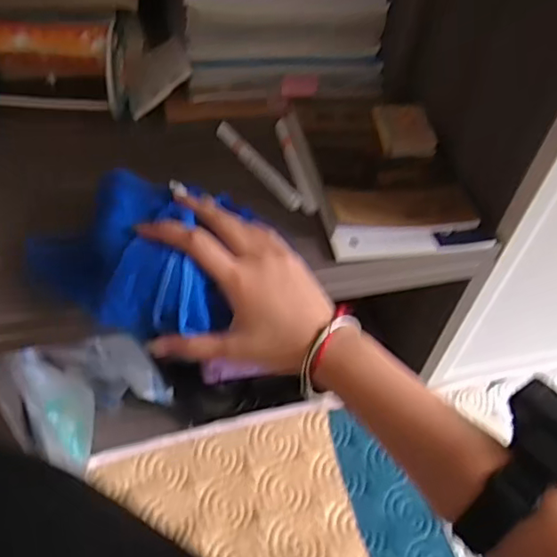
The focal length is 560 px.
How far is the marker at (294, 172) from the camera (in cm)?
53.1
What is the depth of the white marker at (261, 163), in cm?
52.2
